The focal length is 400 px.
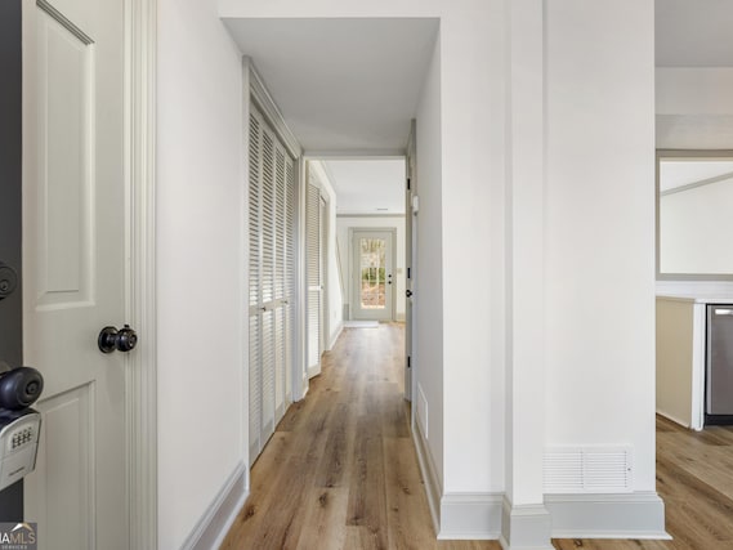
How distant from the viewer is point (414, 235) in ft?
9.53

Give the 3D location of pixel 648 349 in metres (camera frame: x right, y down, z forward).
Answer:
(1.17, 0.31, 1.64)

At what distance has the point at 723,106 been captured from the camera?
2746mm

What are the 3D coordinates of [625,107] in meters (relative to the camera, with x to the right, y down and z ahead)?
(1.07, -0.69, 1.64)

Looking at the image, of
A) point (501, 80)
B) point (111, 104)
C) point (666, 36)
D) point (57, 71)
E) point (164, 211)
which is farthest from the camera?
point (666, 36)

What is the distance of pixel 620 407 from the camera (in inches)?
64.7

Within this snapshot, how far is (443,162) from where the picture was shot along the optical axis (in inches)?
65.0

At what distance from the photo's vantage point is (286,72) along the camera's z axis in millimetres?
2187

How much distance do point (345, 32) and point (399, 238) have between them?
7.44m

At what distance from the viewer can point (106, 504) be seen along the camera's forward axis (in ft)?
3.41

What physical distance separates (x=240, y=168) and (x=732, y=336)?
3418 millimetres

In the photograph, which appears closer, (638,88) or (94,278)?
(94,278)

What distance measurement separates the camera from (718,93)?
9.02ft

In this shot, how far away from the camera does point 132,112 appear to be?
114 centimetres

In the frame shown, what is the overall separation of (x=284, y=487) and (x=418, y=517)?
0.70m

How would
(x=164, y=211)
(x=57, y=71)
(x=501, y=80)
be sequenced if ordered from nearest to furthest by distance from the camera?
(x=57, y=71)
(x=164, y=211)
(x=501, y=80)

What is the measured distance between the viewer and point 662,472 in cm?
217

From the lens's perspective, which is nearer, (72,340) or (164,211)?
(72,340)

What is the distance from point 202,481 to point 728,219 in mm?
4147

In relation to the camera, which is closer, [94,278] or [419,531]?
[94,278]

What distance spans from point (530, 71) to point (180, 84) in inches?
50.5

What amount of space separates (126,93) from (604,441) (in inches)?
83.3

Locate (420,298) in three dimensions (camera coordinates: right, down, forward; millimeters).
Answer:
(337, 145, 2466)
